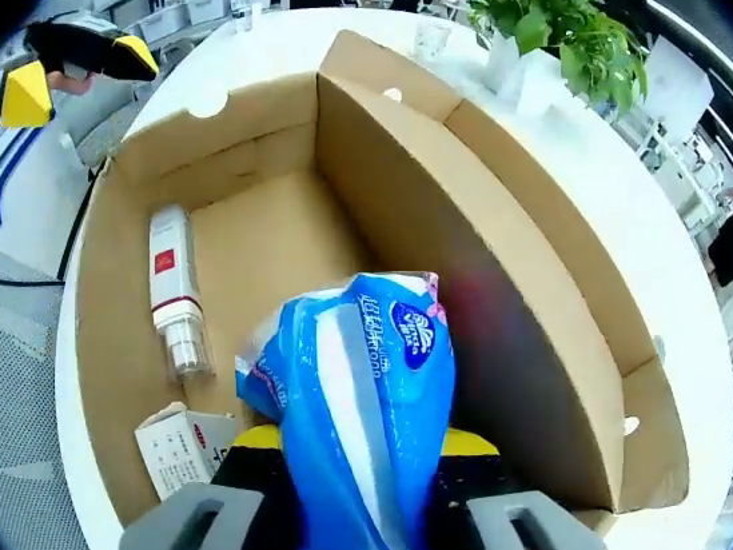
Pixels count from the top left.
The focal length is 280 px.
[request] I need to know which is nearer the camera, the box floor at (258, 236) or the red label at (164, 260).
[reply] the red label
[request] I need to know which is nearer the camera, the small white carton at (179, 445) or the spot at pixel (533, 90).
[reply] the small white carton at (179, 445)
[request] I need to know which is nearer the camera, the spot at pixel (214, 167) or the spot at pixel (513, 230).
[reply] the spot at pixel (513, 230)
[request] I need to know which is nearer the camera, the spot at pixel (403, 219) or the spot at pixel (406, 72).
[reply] the spot at pixel (403, 219)
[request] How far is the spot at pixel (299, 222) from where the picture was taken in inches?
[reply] about 7.8 inches
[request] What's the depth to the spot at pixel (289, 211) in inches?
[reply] about 8.0 inches
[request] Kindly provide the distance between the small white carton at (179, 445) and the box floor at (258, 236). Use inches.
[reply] about 5.8 inches
